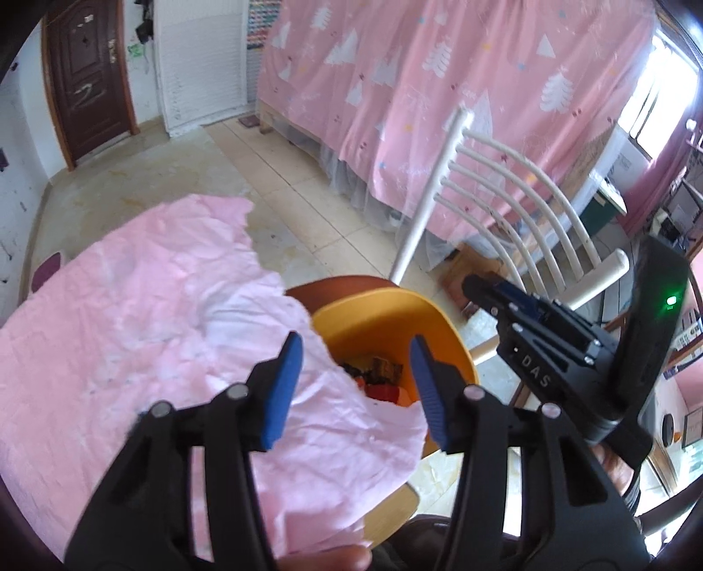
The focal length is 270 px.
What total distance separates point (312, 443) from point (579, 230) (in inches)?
15.38

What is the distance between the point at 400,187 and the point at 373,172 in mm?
144

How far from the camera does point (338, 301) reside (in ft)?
1.175

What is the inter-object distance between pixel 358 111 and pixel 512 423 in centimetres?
134.9

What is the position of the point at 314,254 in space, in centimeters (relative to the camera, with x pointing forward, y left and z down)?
(122.7, 18.4, -10.7)

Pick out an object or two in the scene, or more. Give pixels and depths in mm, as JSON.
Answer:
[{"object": "pink-clothed desk", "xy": [132, 316], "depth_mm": 174}]

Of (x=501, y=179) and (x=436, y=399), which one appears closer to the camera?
(x=436, y=399)

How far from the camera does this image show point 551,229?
71.0cm

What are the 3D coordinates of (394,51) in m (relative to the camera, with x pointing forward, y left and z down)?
(0.862, -0.170, -0.985)

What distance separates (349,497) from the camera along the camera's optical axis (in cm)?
12.8

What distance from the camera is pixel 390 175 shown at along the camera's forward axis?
111.9 cm

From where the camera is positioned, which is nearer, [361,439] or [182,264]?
[361,439]

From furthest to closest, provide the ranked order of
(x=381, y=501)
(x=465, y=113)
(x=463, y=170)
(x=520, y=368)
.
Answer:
(x=463, y=170) → (x=465, y=113) → (x=381, y=501) → (x=520, y=368)

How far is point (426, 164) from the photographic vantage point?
3.373 ft

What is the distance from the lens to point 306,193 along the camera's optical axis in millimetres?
1460

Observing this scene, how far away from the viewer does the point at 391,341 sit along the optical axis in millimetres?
472

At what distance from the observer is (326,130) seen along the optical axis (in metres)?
1.307

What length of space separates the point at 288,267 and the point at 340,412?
3.399 feet
